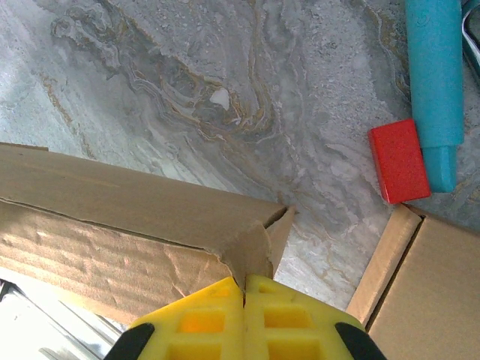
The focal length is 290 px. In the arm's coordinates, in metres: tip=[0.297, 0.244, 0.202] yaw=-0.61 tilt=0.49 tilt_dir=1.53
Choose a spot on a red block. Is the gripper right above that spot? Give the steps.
Red block: pixel (394, 142)
Where the gripper would land: (298, 210)
Error right in the image: about 0.075 m
Error up in the image: about 0.057 m
Image right, in the arm's axes = (cos(yaw), sin(yaw)) = (cos(-0.61), sin(-0.61)) = (0.820, -0.573)
Image up, in the arm's axes = (-sin(yaw), cos(yaw)) = (0.573, 0.820)
Move = error right * image right + error up * image up = 0.075 * (0.820, -0.573) + 0.057 * (0.573, 0.820) = (0.094, 0.004) m
Goal = tip + move = (0.297, 0.244) + (0.094, 0.004) = (0.391, 0.248) m
Length of the move = sqrt(0.094^2 + 0.004^2) = 0.094 m
Lined up (within 0.02 m)? 0.094 >= 0.02, so no
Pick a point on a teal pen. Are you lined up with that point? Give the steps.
Teal pen: pixel (433, 20)
Where the gripper would land: (298, 210)
Error right in the image: about 0.099 m
Error up in the image: about 0.140 m
Image right, in the arm's axes = (cos(yaw), sin(yaw)) = (cos(-0.61), sin(-0.61)) = (0.820, -0.573)
Image up, in the arm's axes = (-sin(yaw), cos(yaw)) = (0.573, 0.820)
Move = error right * image right + error up * image up = 0.099 * (0.820, -0.573) + 0.140 * (0.573, 0.820) = (0.161, 0.058) m
Goal = tip + move = (0.297, 0.244) + (0.161, 0.058) = (0.458, 0.302) m
Length of the move = sqrt(0.161^2 + 0.058^2) = 0.171 m
Lined up (within 0.02 m)? 0.171 >= 0.02, so no
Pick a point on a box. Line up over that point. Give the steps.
Box: pixel (415, 300)
Where the gripper would land: (298, 210)
Error right in the image: about 0.084 m
Error up in the image: about -0.054 m
Image right, in the arm's axes = (cos(yaw), sin(yaw)) = (cos(-0.61), sin(-0.61)) = (0.820, -0.573)
Image up, in the arm's axes = (-sin(yaw), cos(yaw)) = (0.573, 0.820)
Move = error right * image right + error up * image up = 0.084 * (0.820, -0.573) + (-0.054) * (0.573, 0.820) = (0.038, -0.092) m
Goal = tip + move = (0.297, 0.244) + (0.038, -0.092) = (0.335, 0.152) m
Length of the move = sqrt(0.038^2 + (-0.092)^2) = 0.100 m
Lined up before moving (within 0.02 m)? 0.100 >= 0.02, so no
